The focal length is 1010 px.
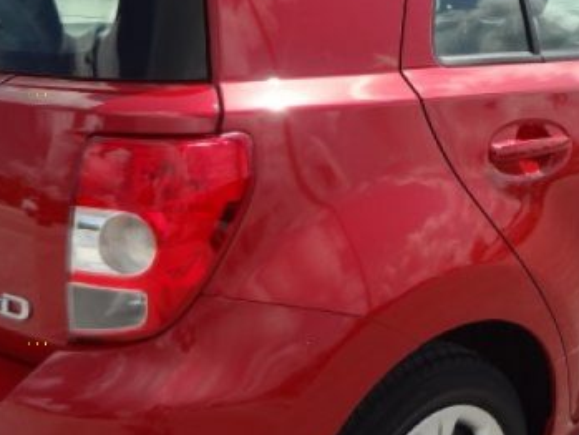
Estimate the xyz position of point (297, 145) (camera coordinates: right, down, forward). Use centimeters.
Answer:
(2, -13, 181)

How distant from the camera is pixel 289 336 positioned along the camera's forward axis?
1.76 meters

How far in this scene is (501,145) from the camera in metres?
2.13

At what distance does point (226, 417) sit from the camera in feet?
5.65

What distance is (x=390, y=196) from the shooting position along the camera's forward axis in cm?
191

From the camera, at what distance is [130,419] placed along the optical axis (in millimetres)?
1697

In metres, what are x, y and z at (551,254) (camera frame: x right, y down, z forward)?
(0.59, 0.08, 2.26)

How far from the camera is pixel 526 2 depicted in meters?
2.38

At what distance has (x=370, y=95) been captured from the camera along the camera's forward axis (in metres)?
1.94

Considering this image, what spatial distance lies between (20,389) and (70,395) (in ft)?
0.40

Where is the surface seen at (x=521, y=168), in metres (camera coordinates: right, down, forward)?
(0.51, -0.11, 2.18)

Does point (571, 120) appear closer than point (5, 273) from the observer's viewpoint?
No

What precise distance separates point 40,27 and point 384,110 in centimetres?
67

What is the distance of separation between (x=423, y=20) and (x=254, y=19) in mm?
426

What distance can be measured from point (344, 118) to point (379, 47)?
0.72 ft

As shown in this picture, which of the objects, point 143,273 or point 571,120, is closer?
point 143,273

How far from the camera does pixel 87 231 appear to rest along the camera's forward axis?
1.75 metres

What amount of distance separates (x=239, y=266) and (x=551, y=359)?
3.11 feet

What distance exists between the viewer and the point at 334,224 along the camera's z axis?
5.99 ft

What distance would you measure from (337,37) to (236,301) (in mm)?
563

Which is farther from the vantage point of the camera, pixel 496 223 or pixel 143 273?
pixel 496 223
